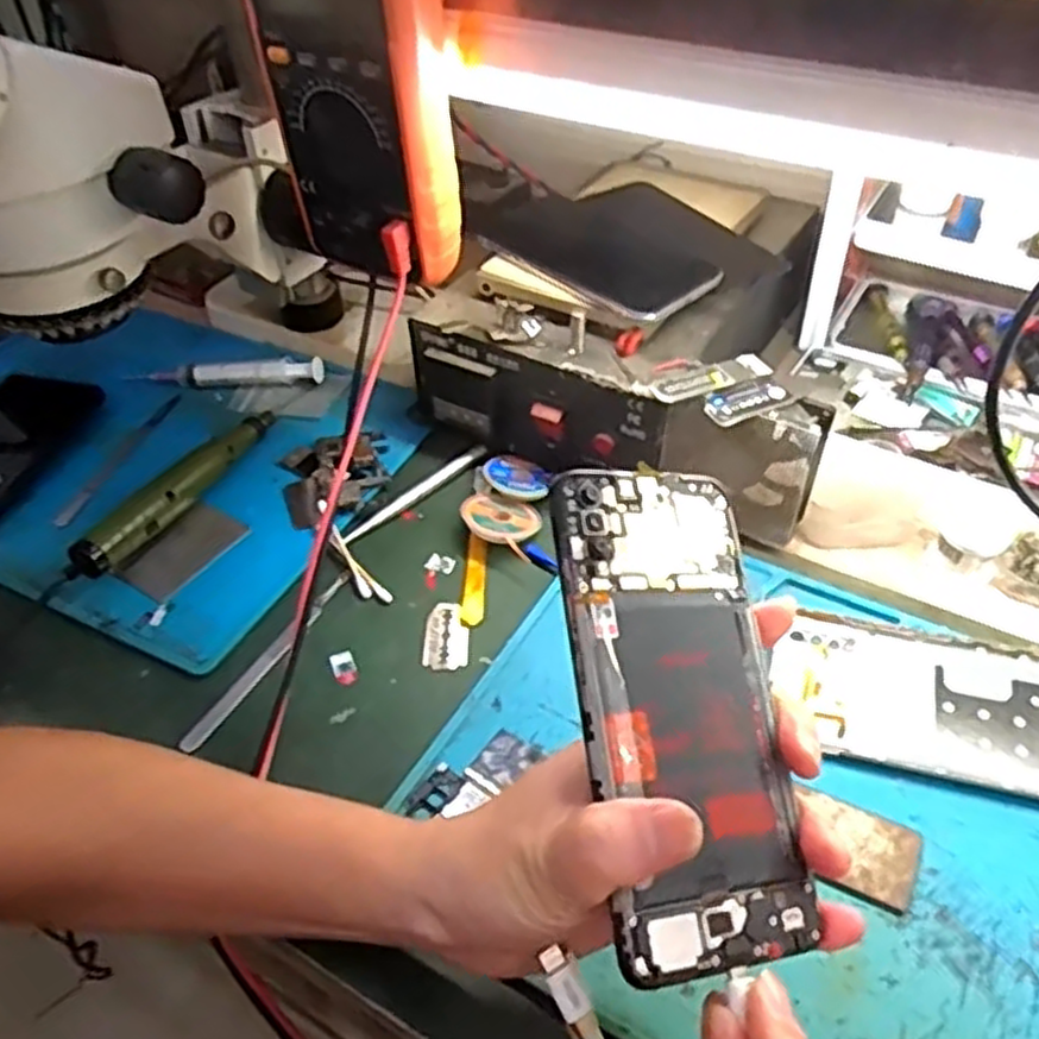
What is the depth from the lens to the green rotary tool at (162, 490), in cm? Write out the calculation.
Edges: (70, 578), (267, 412)
True size across the view ≈ 15.2 cm
Apparent size = √((267 - 70)² + (578 - 412)²) = 258 px
Focal length ≈ 880 px
Distance from the camera = focal length × true size / apparent size = 880 × 15.2 / 258 = 51.8 cm
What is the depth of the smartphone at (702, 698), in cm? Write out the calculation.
Edges: (639, 471), (725, 974)
True size across the view ≈ 16.5 cm
Apparent size = √((725 - 639)² + (974 - 471)²) = 510 px
Distance from the camera = focal length × true size / apparent size = 880 × 16.5 / 510 = 28.5 cm
